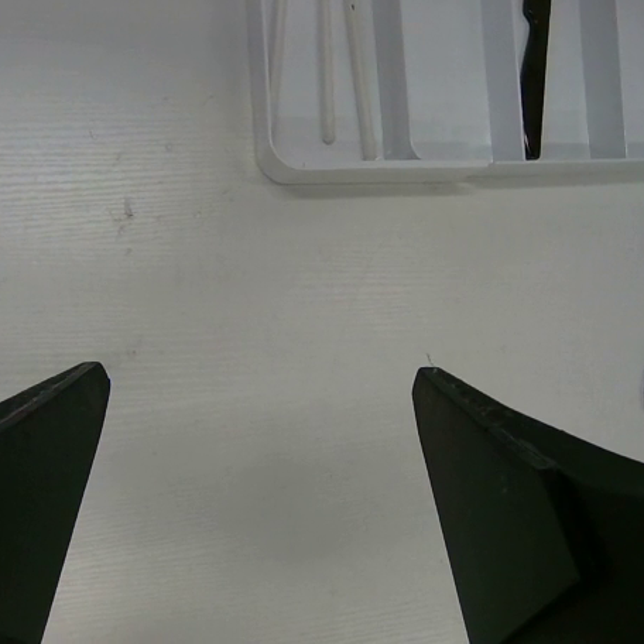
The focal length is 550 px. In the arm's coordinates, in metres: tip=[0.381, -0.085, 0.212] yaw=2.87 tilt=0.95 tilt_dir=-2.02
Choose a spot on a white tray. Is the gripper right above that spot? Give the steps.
White tray: pixel (442, 28)
Going straight down, the gripper lands at: (194, 353)
Gap right in the image ~ 0.159 m
Gap up in the image ~ 0.217 m
Image right, in the arm's axes = (cos(yaw), sin(yaw)) = (cos(2.87), sin(2.87)) = (-0.963, 0.268)
Image up, in the arm's axes = (-sin(yaw), cos(yaw)) = (-0.268, -0.963)
Move = gap right * image right + gap up * image up = 0.159 * (-0.963, 0.268) + 0.217 * (-0.268, -0.963) = (-0.211, -0.166) m
Target = tip + move = (0.381, -0.085) + (-0.211, -0.166) = (0.170, -0.251) m
Distance to move = sqrt((-0.211)**2 + (-0.166)**2) = 0.268 m
Lined up (within 0.02 m)? 0.268 >= 0.02, so no
